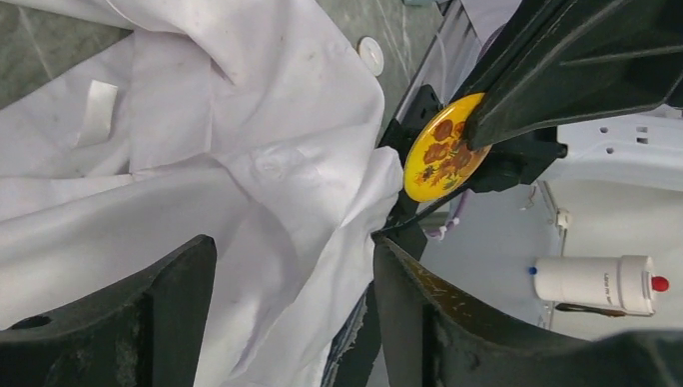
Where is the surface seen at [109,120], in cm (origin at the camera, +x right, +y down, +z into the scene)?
(-12.9, -4.1, 23.0)

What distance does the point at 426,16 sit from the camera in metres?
0.56

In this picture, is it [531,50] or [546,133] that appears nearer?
[531,50]

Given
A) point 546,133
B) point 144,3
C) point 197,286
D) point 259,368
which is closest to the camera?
point 197,286

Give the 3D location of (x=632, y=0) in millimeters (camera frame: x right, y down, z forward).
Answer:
(88, -58, 136)

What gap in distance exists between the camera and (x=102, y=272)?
0.506ft

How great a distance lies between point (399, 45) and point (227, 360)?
0.42 meters

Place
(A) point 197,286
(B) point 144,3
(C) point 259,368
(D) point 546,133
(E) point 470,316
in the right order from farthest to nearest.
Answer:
(D) point 546,133 → (C) point 259,368 → (B) point 144,3 → (A) point 197,286 → (E) point 470,316

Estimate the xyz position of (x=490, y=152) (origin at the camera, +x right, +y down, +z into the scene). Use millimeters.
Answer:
(127, -35, 378)

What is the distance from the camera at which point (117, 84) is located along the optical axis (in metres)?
0.24

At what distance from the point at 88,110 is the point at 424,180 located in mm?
181

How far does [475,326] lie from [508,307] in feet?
2.17

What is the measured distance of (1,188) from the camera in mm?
177

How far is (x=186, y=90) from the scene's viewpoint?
0.22 meters

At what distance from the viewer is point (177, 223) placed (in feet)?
0.52

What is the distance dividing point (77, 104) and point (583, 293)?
2.475ft

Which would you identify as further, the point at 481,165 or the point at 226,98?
the point at 481,165

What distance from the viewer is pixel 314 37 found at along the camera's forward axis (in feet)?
0.65

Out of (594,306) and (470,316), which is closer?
(470,316)

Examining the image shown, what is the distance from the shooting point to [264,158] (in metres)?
0.16

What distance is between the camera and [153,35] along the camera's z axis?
0.24 meters
